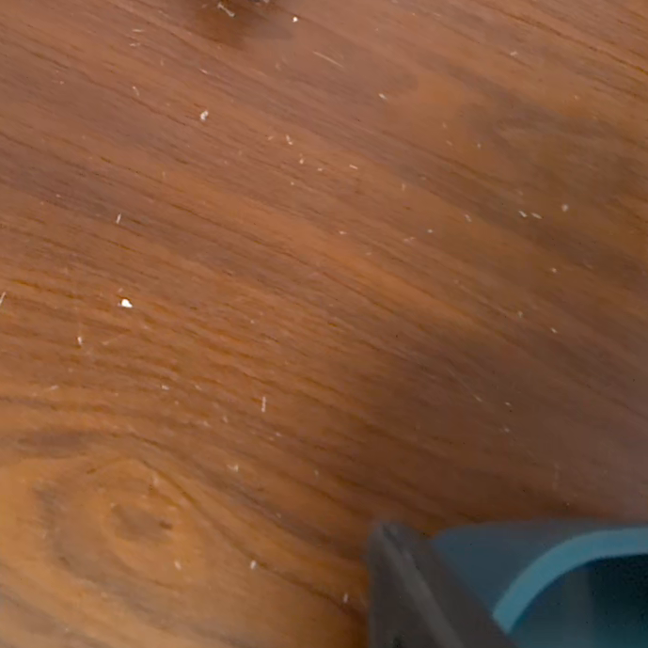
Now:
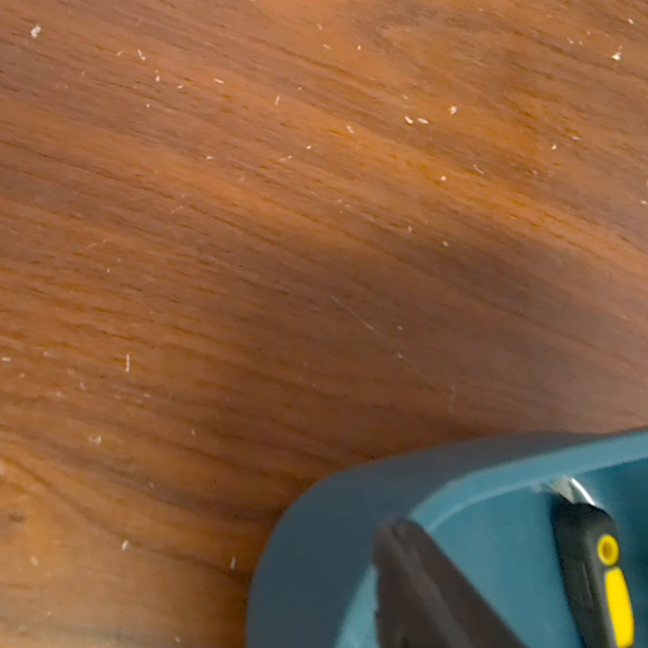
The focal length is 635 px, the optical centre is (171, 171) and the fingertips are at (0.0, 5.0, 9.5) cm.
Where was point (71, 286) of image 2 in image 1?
[220, 331]
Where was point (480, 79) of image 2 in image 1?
[591, 181]
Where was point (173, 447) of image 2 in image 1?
[298, 483]
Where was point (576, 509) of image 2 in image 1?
out of view
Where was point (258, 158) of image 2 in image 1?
[384, 236]
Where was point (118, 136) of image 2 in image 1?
[266, 208]
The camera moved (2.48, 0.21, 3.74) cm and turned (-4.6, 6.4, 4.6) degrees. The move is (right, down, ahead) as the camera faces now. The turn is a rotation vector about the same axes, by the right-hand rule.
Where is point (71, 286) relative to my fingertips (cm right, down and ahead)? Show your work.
Match in image 1: (220, 331)
Lens distortion: small
Corrected for the turn = (220, 331) rotated by (4.6, -6.4, -4.6) degrees = (159, 276)
Shift in x = 159 − 71 = 88 px
Pixels from centre = 159 − 171 = -12 px
Depth = (focal length × move right − pixels from centre × move ahead) / shift = (635 × 2.48 − (-12) × 3.74) / 88 = (1574.8 − (-44.88)) / 88 = 1619.68 / 88 = 18.4 cm
Right of the camera ≈ -2.9 cm
Down from the camera ≈ 3.1 cm
Offset = (right, down, depth) − fingertips = (-2.9, 3.1, 18.4) − (0.0, 5.0, 9.5) = (-2.9, -1.9, 8.9) cm
Between the fingers? no
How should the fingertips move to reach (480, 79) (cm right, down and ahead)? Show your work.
Match in image 1: (591, 181)
Lens distortion: small, but non-square pixels can throw off triangulation
Depth by eye ≈ 24.8 cm
Right of the camera ≈ 12.0 cm
Down from the camera ≈ -3.4 cm
Offset = (right, down, depth) − fingertips = (12.0, -3.4, 24.8) − (0.0, 5.0, 9.5) = (12.0, -8.4, 15.3) cm
Between the fingers? no
